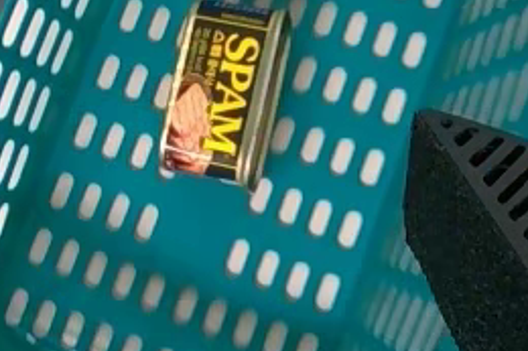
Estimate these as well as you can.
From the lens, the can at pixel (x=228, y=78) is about 41.6 cm away.
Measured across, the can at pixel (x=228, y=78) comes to 5.7 cm.
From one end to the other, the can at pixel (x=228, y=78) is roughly 9.1 cm.
